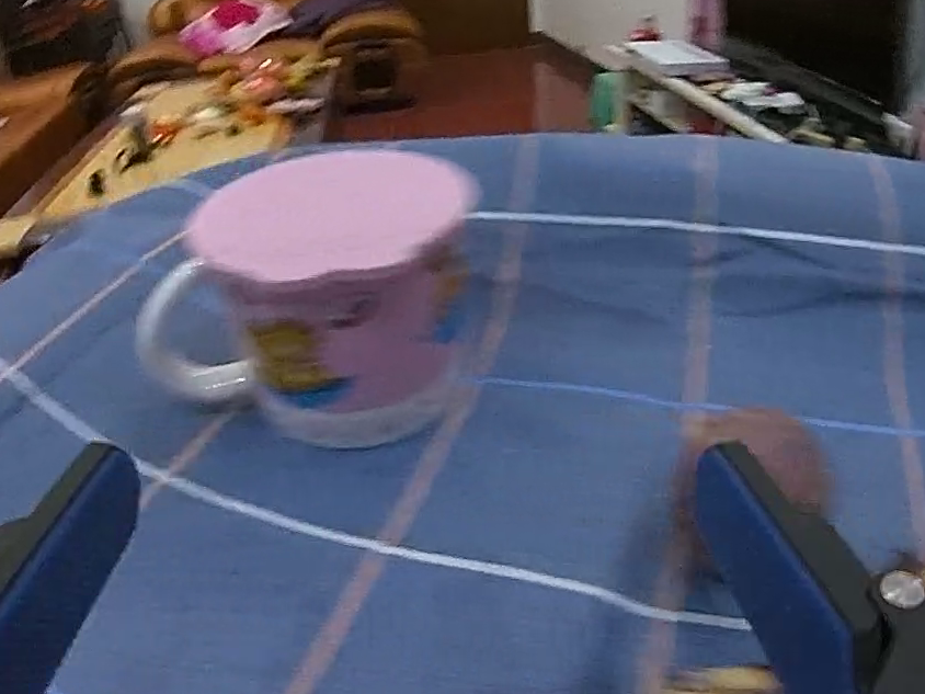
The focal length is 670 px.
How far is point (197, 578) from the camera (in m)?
0.187
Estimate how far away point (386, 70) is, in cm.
312.7
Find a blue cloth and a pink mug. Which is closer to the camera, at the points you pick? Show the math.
Blue cloth: pixel (343, 678), depth ≈ 15.3 cm
Pink mug: pixel (331, 257), depth ≈ 20.3 cm
Compare the depths: 15.3 < 20.3
Closer: blue cloth
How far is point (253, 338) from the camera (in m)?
0.224
